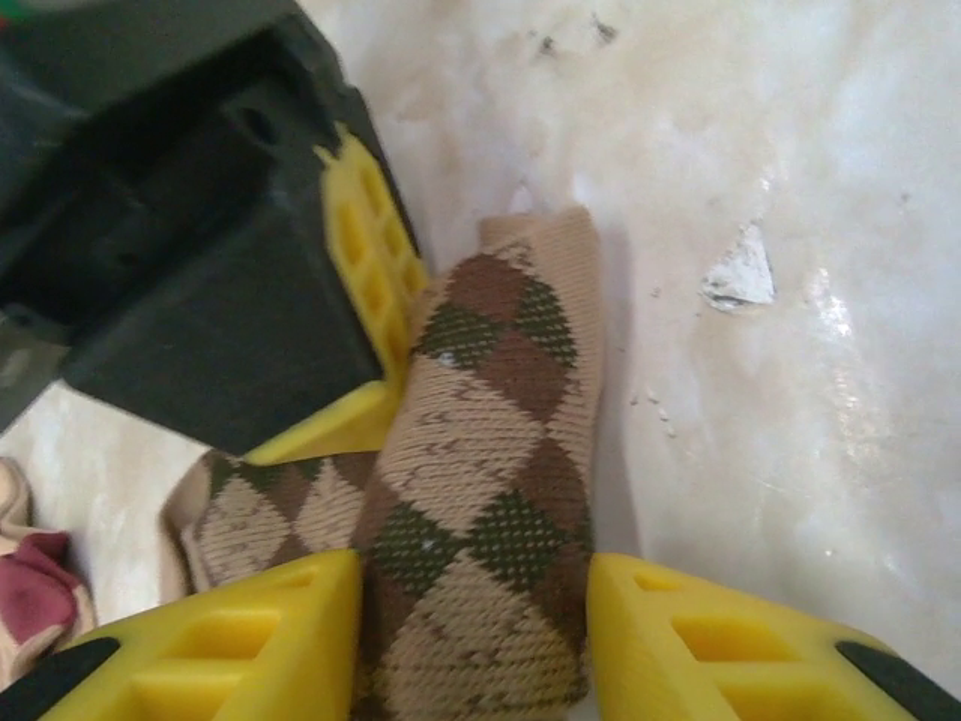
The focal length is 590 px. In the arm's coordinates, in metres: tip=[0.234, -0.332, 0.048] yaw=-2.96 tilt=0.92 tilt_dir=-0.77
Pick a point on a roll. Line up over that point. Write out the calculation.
Roll: at (497, 496)
Where the gripper would land: (475, 581)
Gap right in the picture ≈ 0.004 m
Gap up in the picture ≈ 0.013 m
Picture right, in the arm's axes = (cos(yaw), sin(yaw)) = (cos(-2.96), sin(-2.96)) = (-0.984, -0.181)
Picture up, in the arm's axes = (-sin(yaw), cos(yaw)) = (0.181, -0.984)
Move = gap right * picture right + gap up * picture up = 0.004 * (-0.984, -0.181) + 0.013 * (0.181, -0.984) = (-0.002, -0.014) m
Target = tip + move = (0.234, -0.332) + (-0.002, -0.014) = (0.232, -0.346) m
Distance to move = sqrt((-0.002)^2 + (-0.014)^2) = 0.014 m
Lined up before the move (within 0.02 m)? 0.014 < 0.02, so yes
